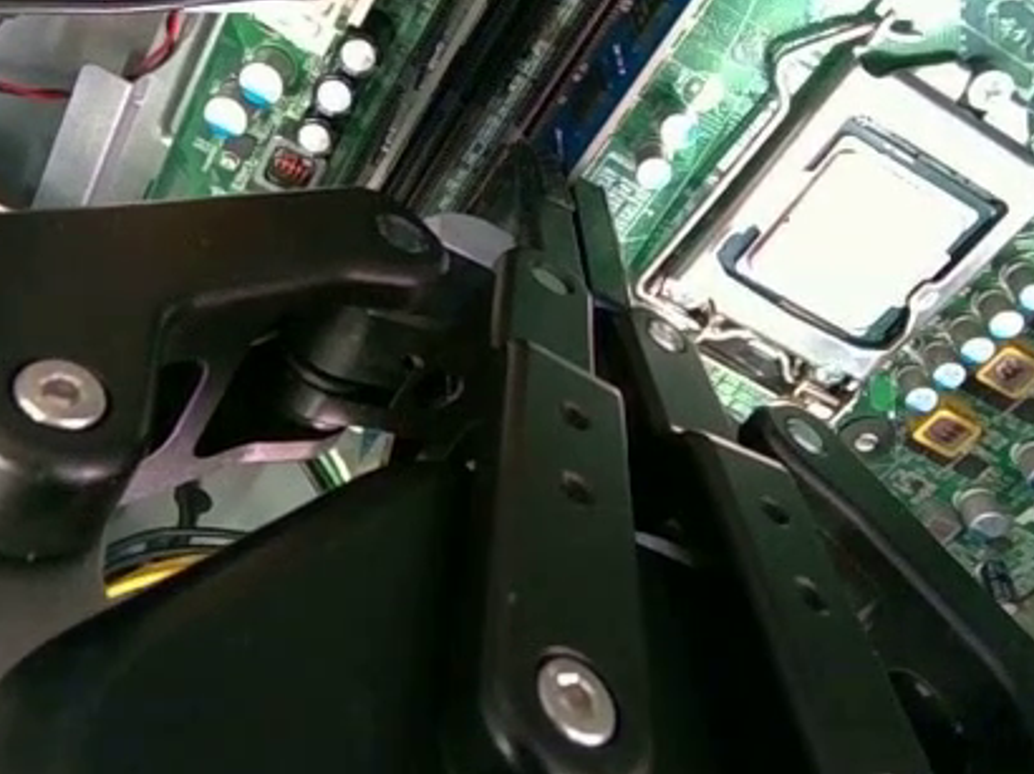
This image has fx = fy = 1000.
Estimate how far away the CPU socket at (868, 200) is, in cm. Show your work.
Real size ≈ 6.7 cm
Opposite edges: (733, 364), (965, 85)
Apparent size = √((965 - 733)² + (364 - 85)²) = 363 px
Distance from the camera = focal length × real size / apparent size = 1000 × 6.7 / 363 = 18.5 cm
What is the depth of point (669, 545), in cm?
9.9
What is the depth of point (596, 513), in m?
0.085
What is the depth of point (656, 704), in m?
0.079
